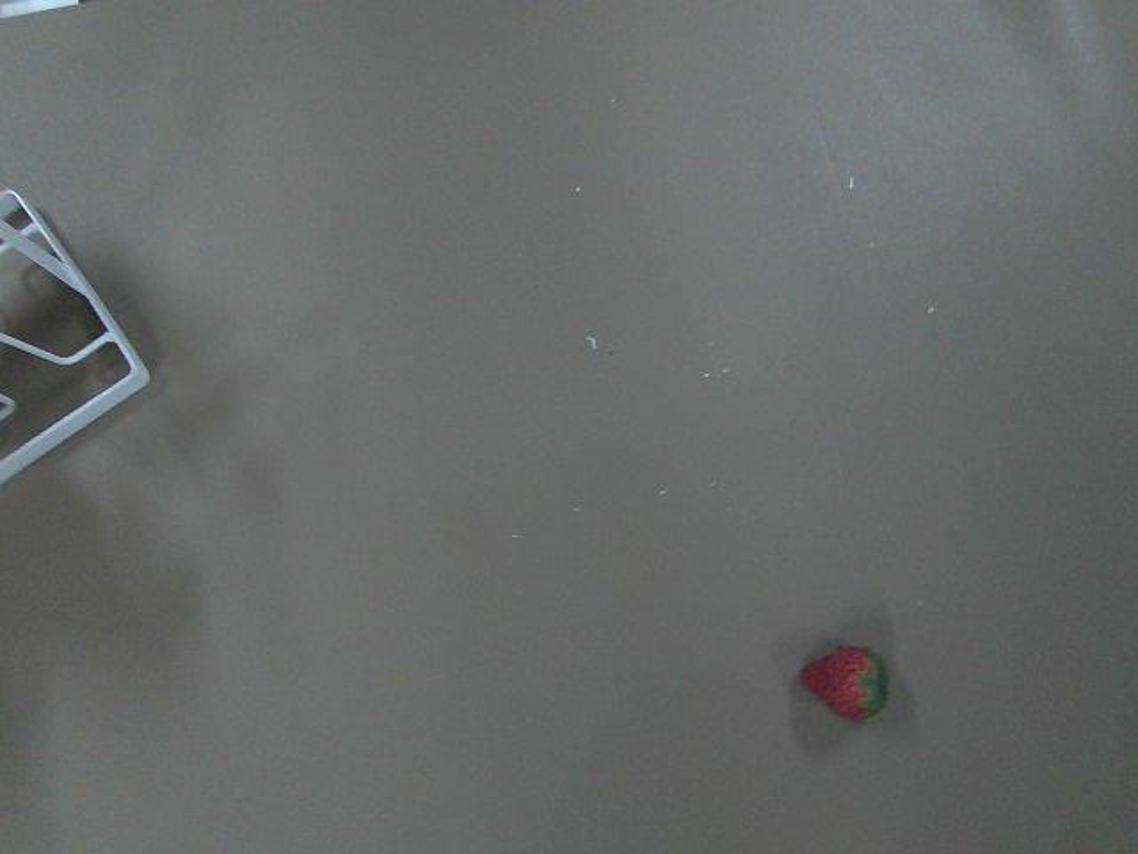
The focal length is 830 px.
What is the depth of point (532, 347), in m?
0.423
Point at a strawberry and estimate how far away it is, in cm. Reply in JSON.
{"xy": [847, 680], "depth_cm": 35.7}
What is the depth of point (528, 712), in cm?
38.0
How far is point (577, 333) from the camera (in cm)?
42.4
